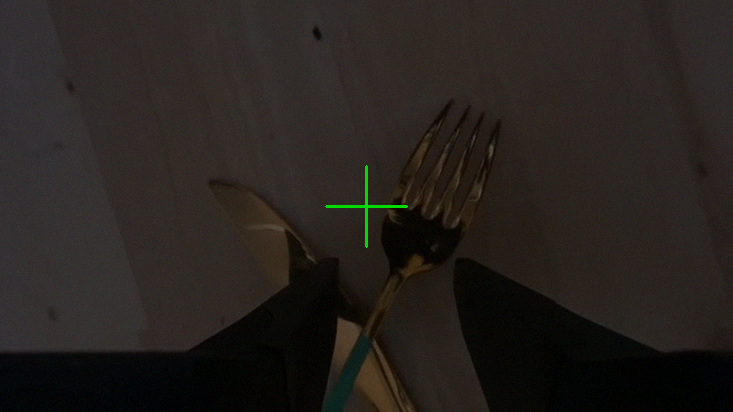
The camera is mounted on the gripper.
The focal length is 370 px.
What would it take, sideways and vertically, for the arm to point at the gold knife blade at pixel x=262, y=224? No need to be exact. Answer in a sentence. I'd say 46 millimetres to the left and 8 millimetres up.
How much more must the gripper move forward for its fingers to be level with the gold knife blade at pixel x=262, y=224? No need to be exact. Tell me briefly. 19 millimetres more.
